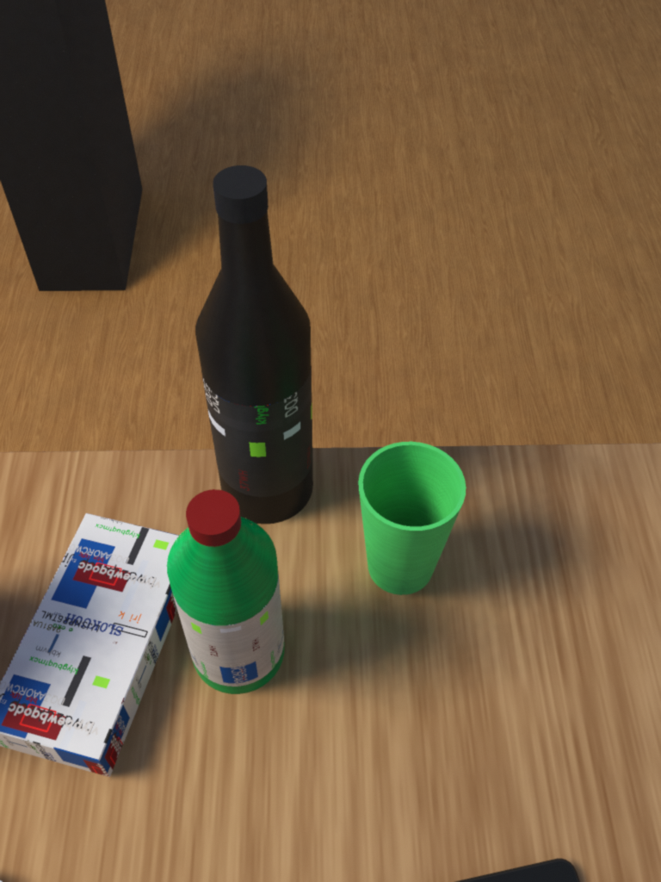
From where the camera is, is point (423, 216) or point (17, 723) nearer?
point (17, 723)

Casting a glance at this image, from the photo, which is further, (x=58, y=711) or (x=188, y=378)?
(x=188, y=378)

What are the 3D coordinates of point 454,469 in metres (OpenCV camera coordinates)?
(0.085, 0.020, 0.606)

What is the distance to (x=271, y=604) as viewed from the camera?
1.808 ft

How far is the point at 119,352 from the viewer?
1.707 m

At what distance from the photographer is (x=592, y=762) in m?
0.598

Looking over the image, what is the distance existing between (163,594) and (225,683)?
77 mm

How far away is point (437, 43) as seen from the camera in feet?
7.839

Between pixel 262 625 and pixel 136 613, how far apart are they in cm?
11.4

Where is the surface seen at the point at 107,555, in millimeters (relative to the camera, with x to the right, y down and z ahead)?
(-164, 85, 650)

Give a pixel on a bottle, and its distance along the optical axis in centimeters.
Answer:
[227, 594], 51.6 centimeters

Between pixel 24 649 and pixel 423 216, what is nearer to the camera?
pixel 24 649

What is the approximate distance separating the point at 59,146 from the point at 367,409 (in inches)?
27.90

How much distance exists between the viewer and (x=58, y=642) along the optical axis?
0.609 meters

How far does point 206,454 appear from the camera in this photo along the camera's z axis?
2.460 feet

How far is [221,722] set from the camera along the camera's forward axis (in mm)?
613

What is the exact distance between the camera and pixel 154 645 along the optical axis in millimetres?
625

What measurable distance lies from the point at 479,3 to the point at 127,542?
2359mm
